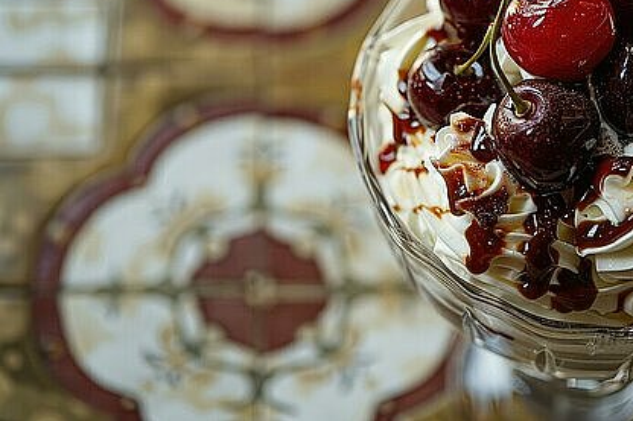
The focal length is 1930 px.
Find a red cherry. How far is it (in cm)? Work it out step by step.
Pixel: (559, 29)
Opposite edges: (502, 31), (613, 28)
Size in pixels = √((613 − 502)² + (31 − 28)²) = 111 px
Physical size ≈ 2.3 cm
Depth = focal length × physical size ÷ size in pixels = 1930 × 2.3 ÷ 111 = 40.0 cm
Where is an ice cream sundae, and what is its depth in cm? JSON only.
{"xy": [607, 122], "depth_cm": 40.1}
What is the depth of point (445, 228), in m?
0.408
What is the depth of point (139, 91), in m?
0.533
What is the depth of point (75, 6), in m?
0.546
